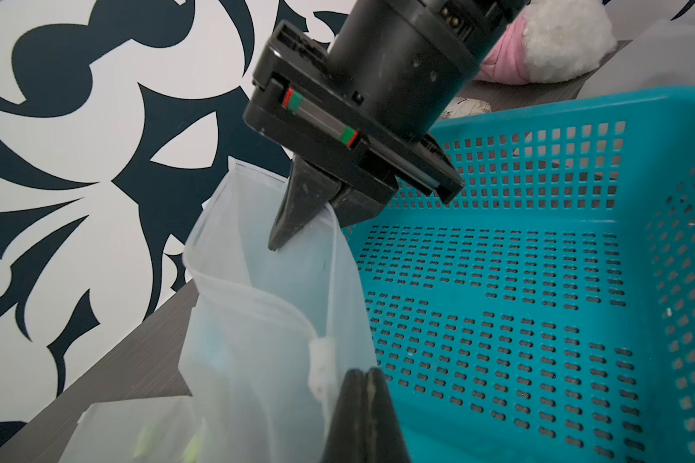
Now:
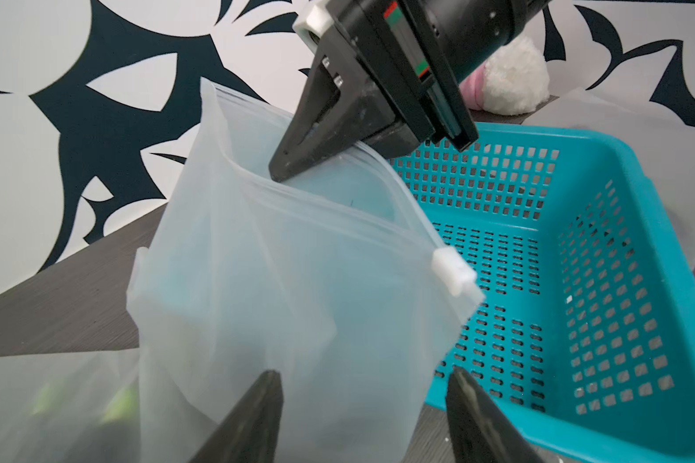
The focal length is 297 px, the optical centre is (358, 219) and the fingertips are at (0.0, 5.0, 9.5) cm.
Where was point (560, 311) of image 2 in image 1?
[657, 327]
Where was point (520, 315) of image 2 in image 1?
[599, 336]
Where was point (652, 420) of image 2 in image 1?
out of view
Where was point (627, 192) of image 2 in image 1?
out of view
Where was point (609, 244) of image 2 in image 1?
out of view
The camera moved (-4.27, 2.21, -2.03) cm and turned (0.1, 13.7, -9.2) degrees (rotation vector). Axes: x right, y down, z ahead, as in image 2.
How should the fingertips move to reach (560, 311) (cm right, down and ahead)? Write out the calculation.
Match in image 1: (657, 327)
Lens distortion: small
Without the rotation = (657, 327) rotated by (-0.1, -13.7, 9.2) degrees = (524, 343)
Shift in x = 524 - 560 = -36 px
Pixels from centre = 524 - 358 = 166 px
Depth = (focal length · move right - pixels from centre · move ahead) / shift = (297 · (-4.27) - 166 · (-2.03)) / (-36) = (-1268.19 - (-336.98)) / (-36) = -931.21 / (-36) = 25.9 cm
Right of the camera ≈ 17.6 cm
Down from the camera ≈ 7.6 cm
From the fingertips = (right, down, depth) - fingertips = (17.6, 7.6, 25.9) - (0.0, 5.0, 9.5) = (17.6, 2.6, 16.4) cm
Between the fingers? no
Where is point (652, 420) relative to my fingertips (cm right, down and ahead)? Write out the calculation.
Match in image 1: out of view, so can't triangulate
Depth by eye ≈ 15.6 cm
Right of the camera ≈ 15.5 cm
Down from the camera ≈ 10.0 cm
From the fingertips = (right, down, depth) - fingertips = (15.5, 10.0, 15.6) - (0.0, 5.0, 9.5) = (15.5, 5.0, 6.1) cm
Between the fingers? no
